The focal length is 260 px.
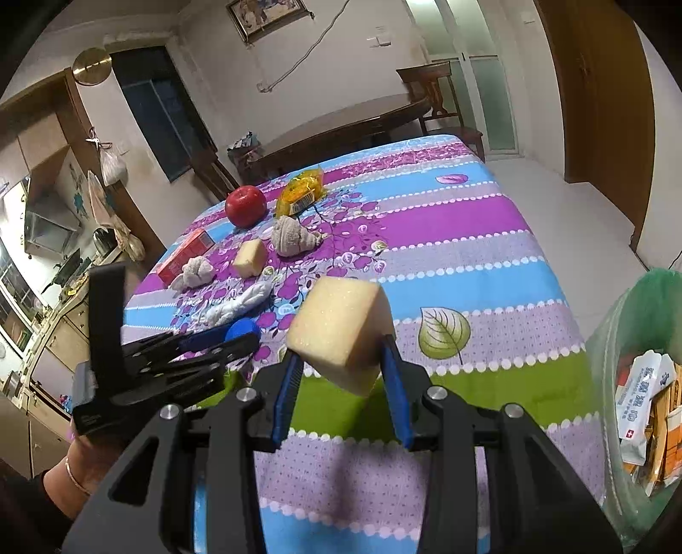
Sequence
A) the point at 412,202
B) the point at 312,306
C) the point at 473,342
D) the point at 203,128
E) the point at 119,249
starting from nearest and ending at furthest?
the point at 312,306 < the point at 473,342 < the point at 412,202 < the point at 119,249 < the point at 203,128

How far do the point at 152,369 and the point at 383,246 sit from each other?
0.771ft

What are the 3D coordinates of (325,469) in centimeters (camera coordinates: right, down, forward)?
(-1.0, 11.5, 13.1)

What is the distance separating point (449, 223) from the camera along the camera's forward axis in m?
0.252

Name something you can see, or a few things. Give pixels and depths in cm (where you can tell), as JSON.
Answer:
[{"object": "green-lined bin", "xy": [627, 315]}, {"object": "yellow sponge block", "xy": [341, 328], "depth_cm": 10.0}]

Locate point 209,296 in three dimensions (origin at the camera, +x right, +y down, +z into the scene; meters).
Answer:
(-0.182, 0.018, 0.325)

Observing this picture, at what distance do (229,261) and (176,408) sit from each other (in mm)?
350

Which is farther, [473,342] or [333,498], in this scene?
[473,342]

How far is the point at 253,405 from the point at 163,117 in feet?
7.723

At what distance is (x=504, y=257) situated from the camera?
0.194 meters

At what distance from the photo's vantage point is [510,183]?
1461 millimetres

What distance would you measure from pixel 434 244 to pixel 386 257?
48 mm

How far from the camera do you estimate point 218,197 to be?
69.47 inches

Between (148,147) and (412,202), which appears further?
(148,147)

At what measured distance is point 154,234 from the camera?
1282 mm

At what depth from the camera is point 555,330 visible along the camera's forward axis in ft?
0.434

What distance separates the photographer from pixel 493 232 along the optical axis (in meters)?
0.220

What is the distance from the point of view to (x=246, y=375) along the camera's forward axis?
0.203m
